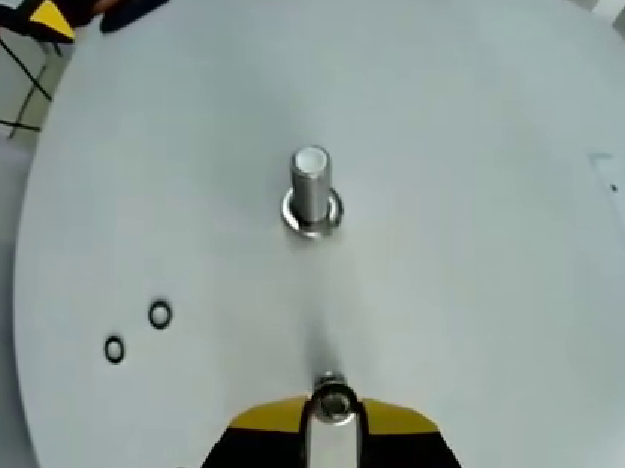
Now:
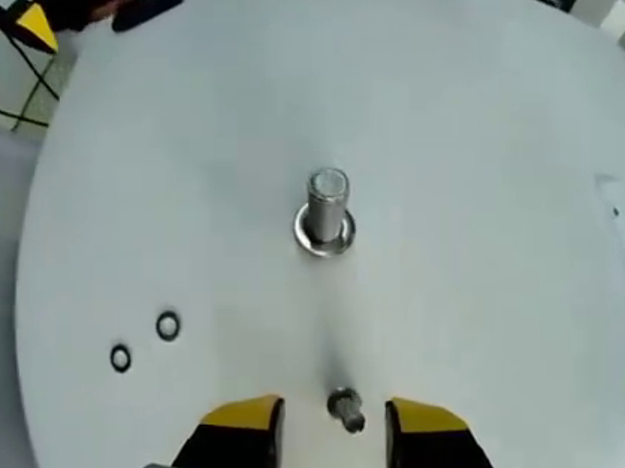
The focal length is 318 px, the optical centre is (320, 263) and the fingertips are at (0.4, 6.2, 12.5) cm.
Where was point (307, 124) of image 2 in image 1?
[293, 109]
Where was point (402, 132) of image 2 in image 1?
[391, 113]
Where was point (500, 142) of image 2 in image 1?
[492, 122]
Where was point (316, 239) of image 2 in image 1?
[304, 221]
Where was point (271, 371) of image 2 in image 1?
[261, 359]
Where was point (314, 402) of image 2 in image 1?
[303, 390]
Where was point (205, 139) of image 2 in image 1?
[193, 130]
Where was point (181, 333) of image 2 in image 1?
[173, 321]
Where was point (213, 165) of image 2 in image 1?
[200, 154]
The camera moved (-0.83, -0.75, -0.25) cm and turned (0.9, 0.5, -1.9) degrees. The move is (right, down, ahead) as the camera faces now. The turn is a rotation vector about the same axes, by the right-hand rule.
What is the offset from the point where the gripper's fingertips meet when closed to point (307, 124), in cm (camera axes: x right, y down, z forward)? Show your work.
Match in image 1: (293, 109)
Lens distortion: large, but it mostly cancels out here
Corrected for the turn = (293, 109) rotated by (-0.9, -0.5, 1.9) degrees = (295, 114)
Disparity in x = 295 - 307 = -12 px
Pixels from centre = 295 - 320 = -25 px
Depth = (focal length * move right - pixels from centre * move ahead) / disparity = (318 * (-0.83) - (-25) * (-0.25)) / (-12) = (-263.94 - 6.25) / (-12) = -270.19 / (-12) = 22.5 cm
Right of the camera: about -1.0 cm
Down from the camera: about -10.5 cm
Offset = (right, down, depth) - fingertips = (-1.0, -10.5, 22.5) - (0.4, 6.2, 12.5) = (-1.4, -16.7, 10.0) cm
Between the fingers? no
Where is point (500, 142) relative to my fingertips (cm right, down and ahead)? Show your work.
Match in image 1: (492, 122)
Lens distortion: too large to triangulate
Depth by eye: about 23.5 cm
Right of the camera: about 15.9 cm
Down from the camera: about -10.7 cm
Offset = (right, down, depth) - fingertips = (15.9, -10.7, 23.5) - (0.4, 6.2, 12.5) = (15.5, -16.9, 11.0) cm
Between the fingers? no
